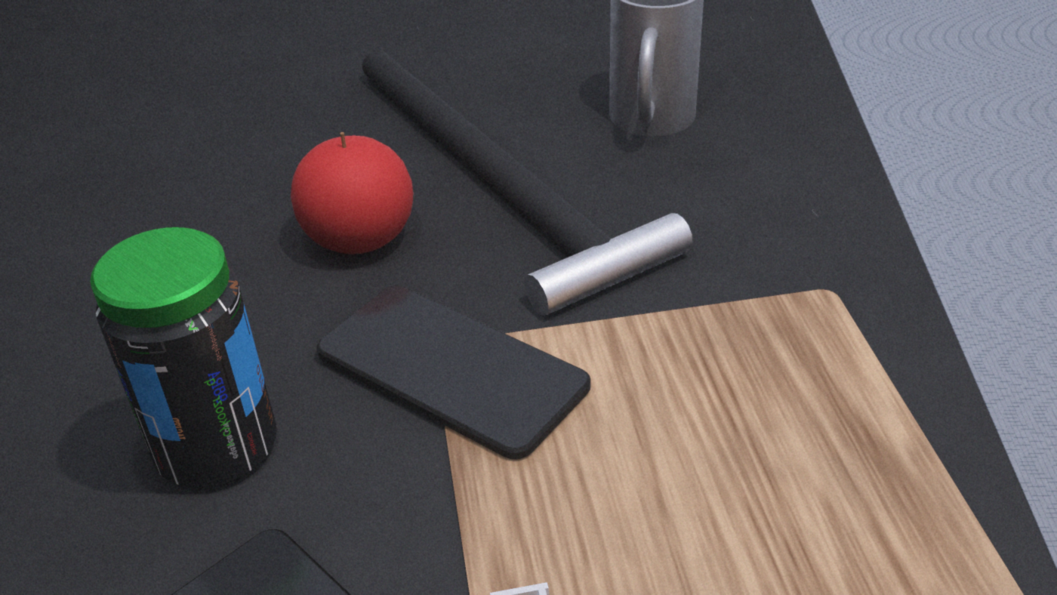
Is pixel (618, 144) nearer to the point the photo was taken from than the jar at (185, 355)?

No.

what depth is the mug at (657, 63) at
(in millimetres)

Approx. 774 millimetres.

Which of pixel (601, 4) and pixel (144, 546) is the camera farther from?

Pixel (601, 4).

